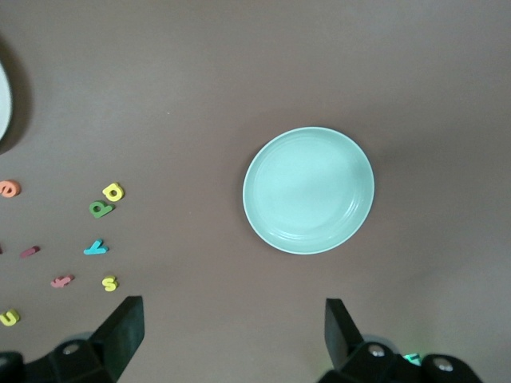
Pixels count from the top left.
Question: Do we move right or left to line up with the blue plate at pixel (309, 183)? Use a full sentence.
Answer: In the photo, the blue plate at pixel (309, 183) is found to the right of the gripper.

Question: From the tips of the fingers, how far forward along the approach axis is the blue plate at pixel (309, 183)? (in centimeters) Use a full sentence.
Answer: The gripper's remaining advance to be level with the blue plate at pixel (309, 183) is 31.7 centimeters.

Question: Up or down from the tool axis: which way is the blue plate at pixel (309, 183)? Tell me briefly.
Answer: Go up.

